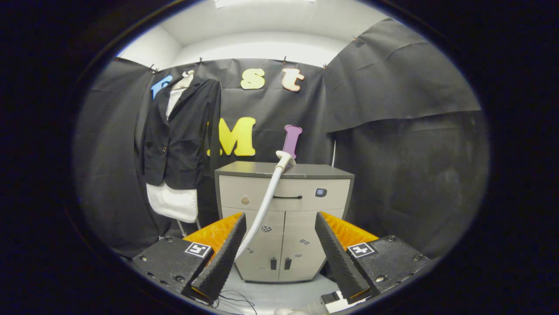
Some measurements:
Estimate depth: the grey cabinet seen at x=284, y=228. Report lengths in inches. 19.6 inches.
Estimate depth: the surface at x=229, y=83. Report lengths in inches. 37.4 inches.
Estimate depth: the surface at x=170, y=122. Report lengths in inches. 18.9 inches.
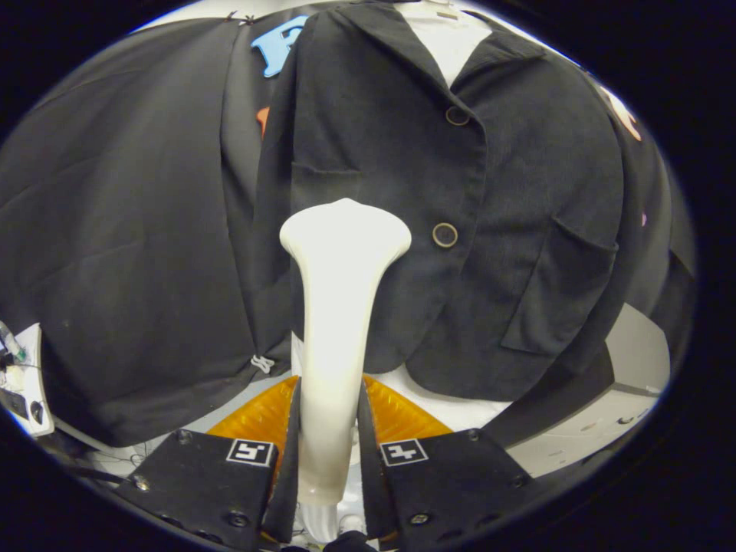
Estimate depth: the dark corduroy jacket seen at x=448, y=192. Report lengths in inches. 7.4 inches.
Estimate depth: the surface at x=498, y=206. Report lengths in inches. 7.0 inches.
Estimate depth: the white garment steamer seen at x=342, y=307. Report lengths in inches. 5.2 inches.
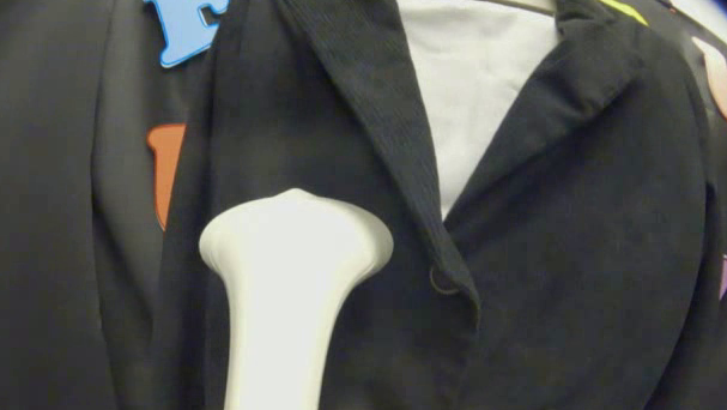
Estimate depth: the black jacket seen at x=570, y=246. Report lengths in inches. 8.1 inches.
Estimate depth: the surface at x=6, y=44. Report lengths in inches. 17.8 inches.
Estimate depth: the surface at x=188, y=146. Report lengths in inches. 11.1 inches.
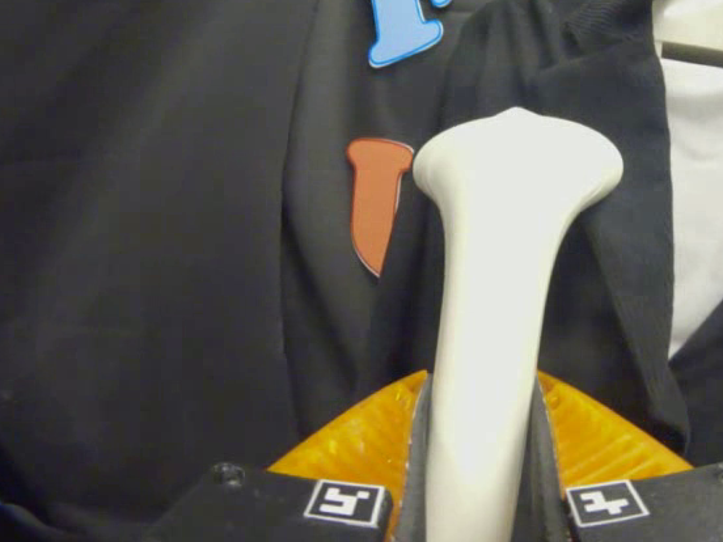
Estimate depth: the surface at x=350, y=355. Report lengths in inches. 35.2 inches.
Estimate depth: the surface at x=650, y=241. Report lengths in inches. 6.4 inches.
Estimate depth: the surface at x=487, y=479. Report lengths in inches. 4.0 inches.
